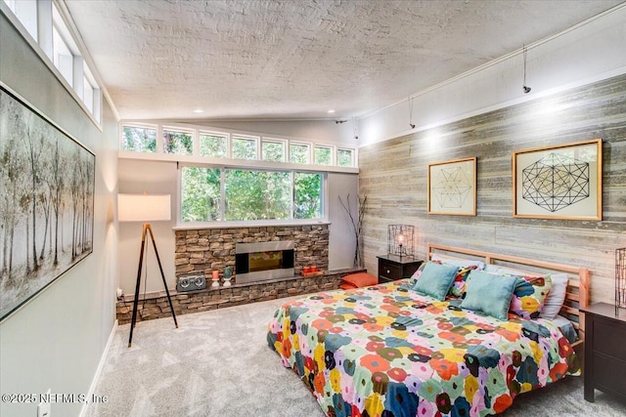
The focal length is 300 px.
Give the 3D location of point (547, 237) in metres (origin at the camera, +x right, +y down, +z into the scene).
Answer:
(2.38, 0.30, 3.05)

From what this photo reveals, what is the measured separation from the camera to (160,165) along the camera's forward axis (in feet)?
14.3

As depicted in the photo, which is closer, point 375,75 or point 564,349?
point 564,349

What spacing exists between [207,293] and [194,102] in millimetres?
2680

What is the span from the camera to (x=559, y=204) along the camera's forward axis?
116 inches

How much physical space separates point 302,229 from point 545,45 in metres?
4.04

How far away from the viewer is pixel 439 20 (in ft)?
8.02

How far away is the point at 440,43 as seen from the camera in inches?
113

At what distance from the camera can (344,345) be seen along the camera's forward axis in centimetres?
223

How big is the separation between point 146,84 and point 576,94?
413 centimetres

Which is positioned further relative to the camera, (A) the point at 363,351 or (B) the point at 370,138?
(B) the point at 370,138

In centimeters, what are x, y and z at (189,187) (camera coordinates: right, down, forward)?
(-190, -33, 462)

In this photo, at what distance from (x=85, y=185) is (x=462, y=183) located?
3966 millimetres

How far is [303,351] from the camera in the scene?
258 cm

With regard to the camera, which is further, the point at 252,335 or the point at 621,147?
the point at 252,335

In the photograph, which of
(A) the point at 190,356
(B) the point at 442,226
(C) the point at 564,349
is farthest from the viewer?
(B) the point at 442,226

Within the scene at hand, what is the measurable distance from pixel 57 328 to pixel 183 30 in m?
2.03

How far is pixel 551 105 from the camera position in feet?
9.87

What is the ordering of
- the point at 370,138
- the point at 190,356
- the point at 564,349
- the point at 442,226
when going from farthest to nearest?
the point at 370,138, the point at 442,226, the point at 190,356, the point at 564,349

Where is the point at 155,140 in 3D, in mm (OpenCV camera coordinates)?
(-2327, -1008, 4422)

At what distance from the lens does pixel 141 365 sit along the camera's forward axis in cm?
290

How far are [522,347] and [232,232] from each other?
389 cm

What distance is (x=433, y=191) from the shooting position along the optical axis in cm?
428
